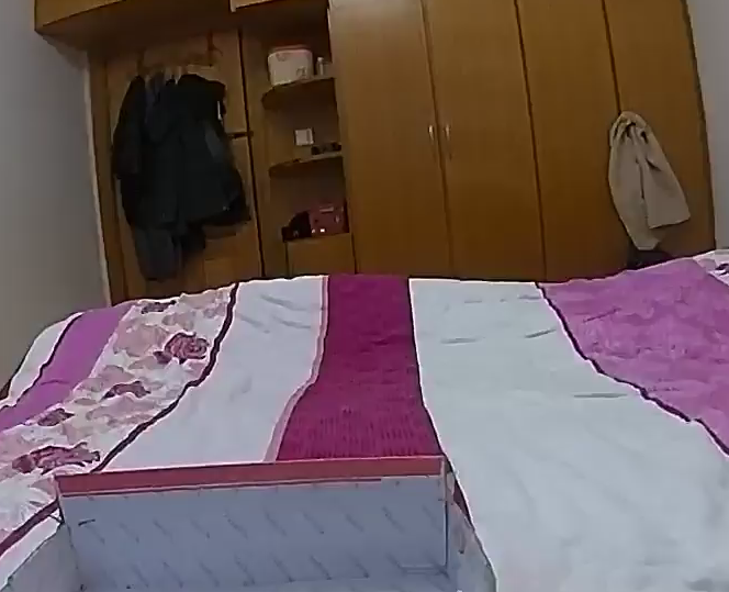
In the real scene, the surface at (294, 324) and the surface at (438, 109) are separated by 1.7 m, point to point.
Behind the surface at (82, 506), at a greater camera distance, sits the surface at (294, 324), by 0.9 m.
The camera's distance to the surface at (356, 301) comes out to 1.4 m.
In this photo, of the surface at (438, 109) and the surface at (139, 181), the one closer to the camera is the surface at (438, 109).
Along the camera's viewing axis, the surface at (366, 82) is 2.8 m out.
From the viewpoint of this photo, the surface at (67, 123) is 3.2 m away.
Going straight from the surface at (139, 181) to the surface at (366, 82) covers 1.3 m.
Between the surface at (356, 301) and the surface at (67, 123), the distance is 2.5 m.
